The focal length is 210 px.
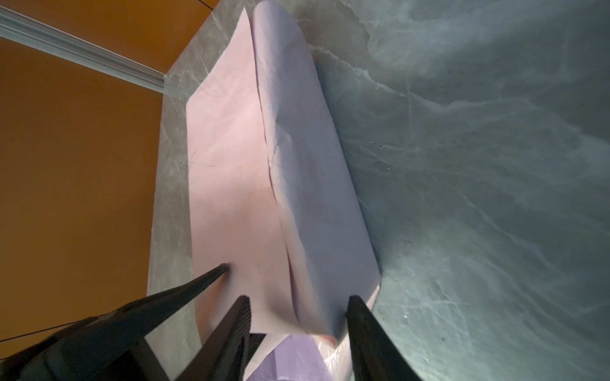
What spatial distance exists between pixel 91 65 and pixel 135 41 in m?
0.14

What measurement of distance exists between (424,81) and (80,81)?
764mm

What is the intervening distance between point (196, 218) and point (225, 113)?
8.8cm

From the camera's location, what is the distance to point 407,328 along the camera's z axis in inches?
5.40

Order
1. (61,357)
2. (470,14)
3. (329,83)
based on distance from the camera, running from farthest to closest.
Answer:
(329,83) → (470,14) → (61,357)

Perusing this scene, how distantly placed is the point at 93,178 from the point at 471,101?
74.3cm

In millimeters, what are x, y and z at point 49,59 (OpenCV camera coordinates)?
(-586, -276, 502)

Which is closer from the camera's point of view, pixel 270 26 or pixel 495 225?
pixel 495 225

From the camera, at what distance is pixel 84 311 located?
523 millimetres

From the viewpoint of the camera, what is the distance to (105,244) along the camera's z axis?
54.9cm

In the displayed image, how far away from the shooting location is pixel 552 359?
0.317ft

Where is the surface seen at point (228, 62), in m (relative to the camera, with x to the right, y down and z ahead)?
(-0.057, -0.093, 0.174)

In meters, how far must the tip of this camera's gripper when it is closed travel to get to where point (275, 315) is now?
0.02

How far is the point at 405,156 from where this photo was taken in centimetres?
14.7

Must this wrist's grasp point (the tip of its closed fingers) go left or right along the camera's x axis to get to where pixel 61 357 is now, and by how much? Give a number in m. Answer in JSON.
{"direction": "left", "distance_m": 0.105}

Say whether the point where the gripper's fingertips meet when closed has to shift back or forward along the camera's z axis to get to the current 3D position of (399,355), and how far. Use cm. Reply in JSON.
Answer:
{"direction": "back", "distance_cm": 3.2}

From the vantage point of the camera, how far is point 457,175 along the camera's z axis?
0.414ft

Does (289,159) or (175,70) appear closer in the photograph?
(289,159)

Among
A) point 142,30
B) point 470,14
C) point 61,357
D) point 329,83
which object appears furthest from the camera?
point 142,30

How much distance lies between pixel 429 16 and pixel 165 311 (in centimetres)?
23.7

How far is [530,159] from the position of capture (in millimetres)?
106

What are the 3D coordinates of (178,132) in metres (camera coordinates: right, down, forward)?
(-0.274, -0.111, 0.488)

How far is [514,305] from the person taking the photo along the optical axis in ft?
0.35

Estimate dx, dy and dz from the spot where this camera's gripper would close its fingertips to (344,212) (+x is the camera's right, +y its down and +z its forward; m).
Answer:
(0.030, -0.033, 0.041)

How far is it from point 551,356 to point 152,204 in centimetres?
74.8

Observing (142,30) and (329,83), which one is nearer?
(329,83)

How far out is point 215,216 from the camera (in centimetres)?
16.5
